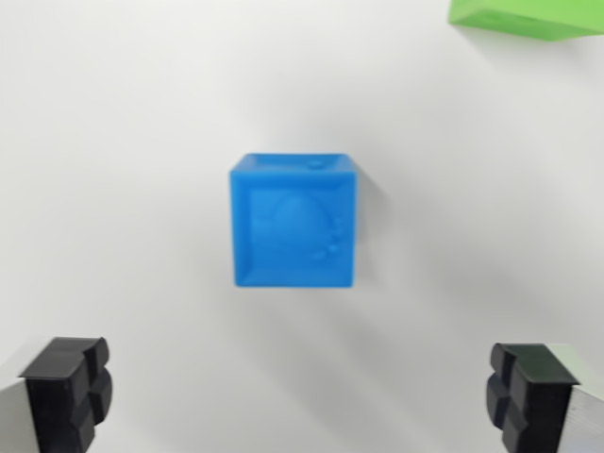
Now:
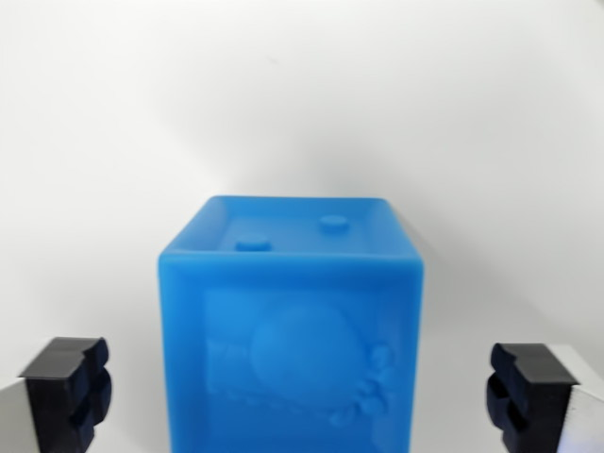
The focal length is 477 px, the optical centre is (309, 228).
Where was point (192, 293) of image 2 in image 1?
[245, 192]
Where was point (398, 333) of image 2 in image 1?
[344, 211]
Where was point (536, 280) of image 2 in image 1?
[436, 203]
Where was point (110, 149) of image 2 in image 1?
[188, 128]
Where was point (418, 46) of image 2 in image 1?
[361, 67]
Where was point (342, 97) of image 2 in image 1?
[319, 96]
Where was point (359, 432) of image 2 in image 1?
[327, 264]
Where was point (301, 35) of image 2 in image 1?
[295, 62]
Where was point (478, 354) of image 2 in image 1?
[405, 249]
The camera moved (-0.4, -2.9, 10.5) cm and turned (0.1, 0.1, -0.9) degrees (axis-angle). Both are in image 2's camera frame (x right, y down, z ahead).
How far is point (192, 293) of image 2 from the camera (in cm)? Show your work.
Same point in image 1: (245, 192)
Lens distortion: small
Without the rotation = (245, 192) rotated by (-0.1, -0.1, 0.9) degrees = (245, 192)
Disparity in y = 192 - 293 = -101 px
Pixels from centre = 192 - 228 = -36 px
Depth = (focal length * move down - pixels from centre * move ahead) / disparity = (477 * (-2.9) - (-36) * 10.5) / (-101) = (-1383.3 - (-378)) / (-101) = -1005.3 / (-101) = 10.0 cm
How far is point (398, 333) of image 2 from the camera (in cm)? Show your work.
Same point in image 1: (344, 211)
Lens distortion: small
Without the rotation = (344, 211) rotated by (-0.1, -0.1, 0.9) degrees = (343, 212)
Disparity in y = 212 - 333 = -121 px
Pixels from centre = 212 - 228 = -16 px
Depth = (focal length * move down - pixels from centre * move ahead) / disparity = (477 * (-2.9) - (-16) * 10.5) / (-121) = (-1383.3 - (-168)) / (-121) = -1215.3 / (-121) = 10.0 cm
